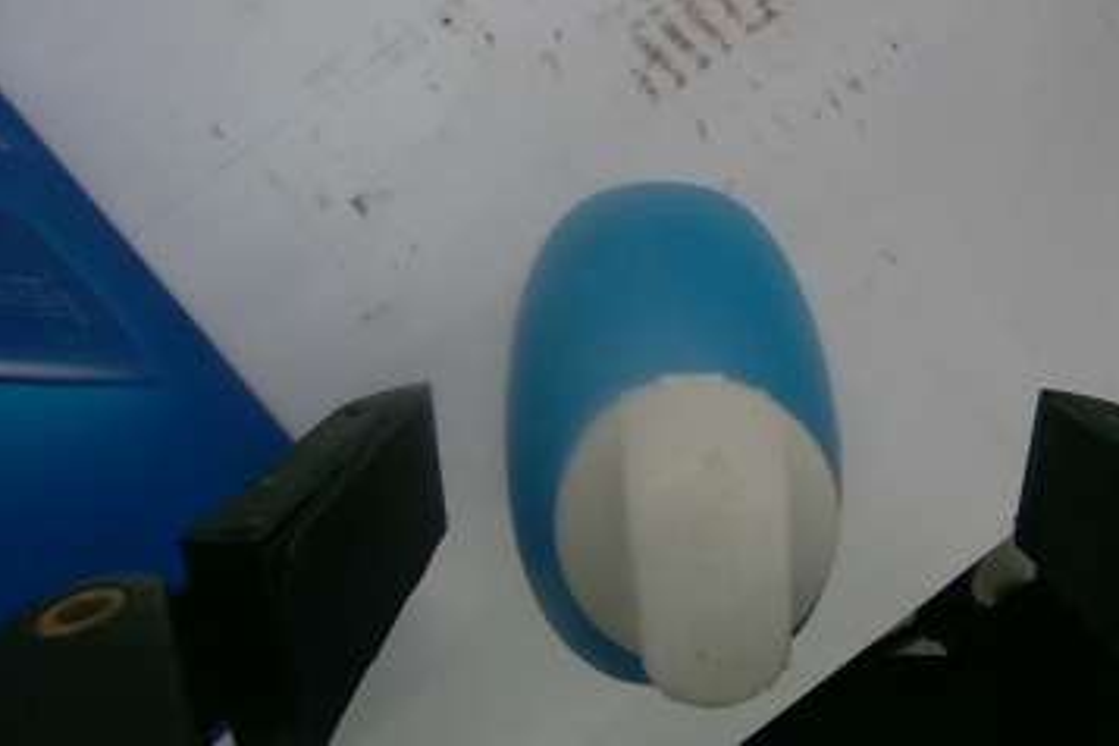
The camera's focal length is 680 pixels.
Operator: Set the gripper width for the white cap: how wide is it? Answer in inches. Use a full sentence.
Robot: The breadth of the white cap is about 1.3 inches.
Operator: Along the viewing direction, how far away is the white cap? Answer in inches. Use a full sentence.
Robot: The distance from the camera to the white cap is 2.8 inches.
